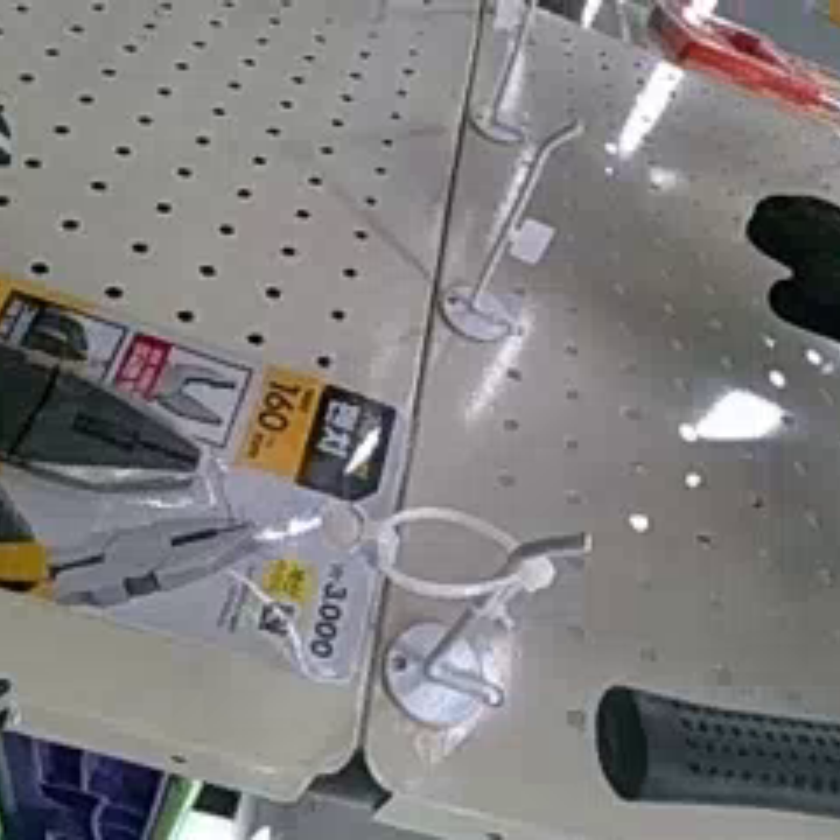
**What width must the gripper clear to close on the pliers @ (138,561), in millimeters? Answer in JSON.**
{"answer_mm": 14}

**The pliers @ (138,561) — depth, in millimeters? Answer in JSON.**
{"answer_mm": 158}

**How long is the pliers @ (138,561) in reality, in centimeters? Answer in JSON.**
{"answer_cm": 4.2}

